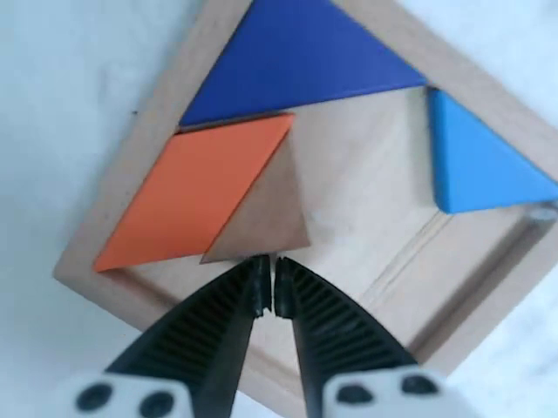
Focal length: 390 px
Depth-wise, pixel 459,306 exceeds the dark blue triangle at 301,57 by 2 cm.
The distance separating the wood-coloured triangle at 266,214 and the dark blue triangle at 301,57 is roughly 5 cm.
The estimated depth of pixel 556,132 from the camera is 11 cm.
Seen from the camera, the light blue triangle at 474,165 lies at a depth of 11 cm.
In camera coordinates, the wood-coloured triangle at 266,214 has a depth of 12 cm.
